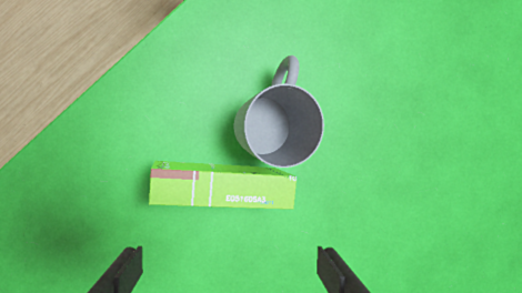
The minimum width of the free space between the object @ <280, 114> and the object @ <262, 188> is 0.9 centimeters.
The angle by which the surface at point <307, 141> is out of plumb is 3°.
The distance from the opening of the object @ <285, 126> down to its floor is 7.0 centimeters.
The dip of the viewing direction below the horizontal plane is 74°.
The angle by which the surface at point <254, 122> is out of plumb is 90°.
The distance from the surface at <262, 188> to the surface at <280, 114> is 9.7 centimeters.
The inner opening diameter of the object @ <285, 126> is 6.9 centimeters.
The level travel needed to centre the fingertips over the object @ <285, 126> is 8.9 centimeters.
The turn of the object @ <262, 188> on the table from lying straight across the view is 5°.
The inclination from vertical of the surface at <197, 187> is 90°.
